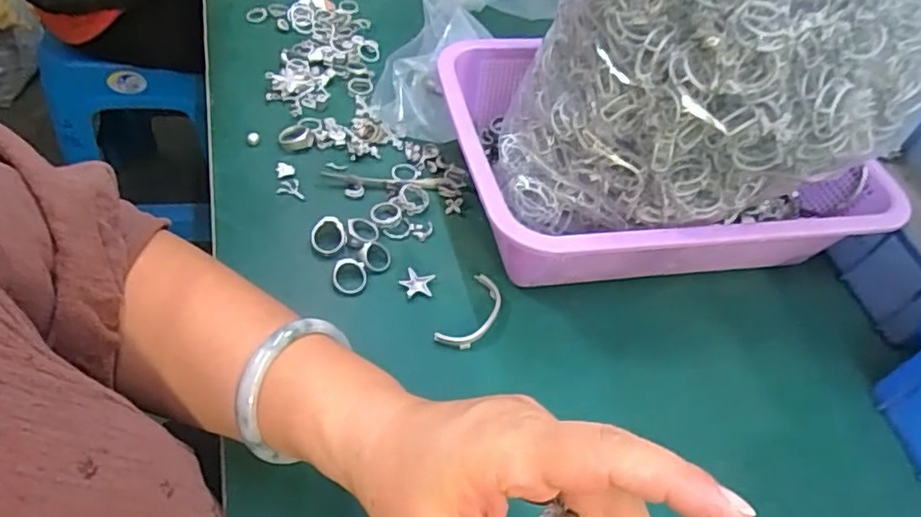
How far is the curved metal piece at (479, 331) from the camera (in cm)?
42.3
